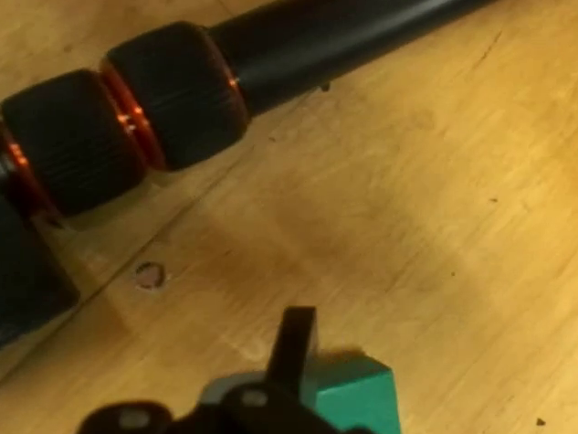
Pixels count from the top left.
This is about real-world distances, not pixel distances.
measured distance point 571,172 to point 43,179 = 0.20 m
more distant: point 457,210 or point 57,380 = Point 457,210
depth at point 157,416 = 0.11 m
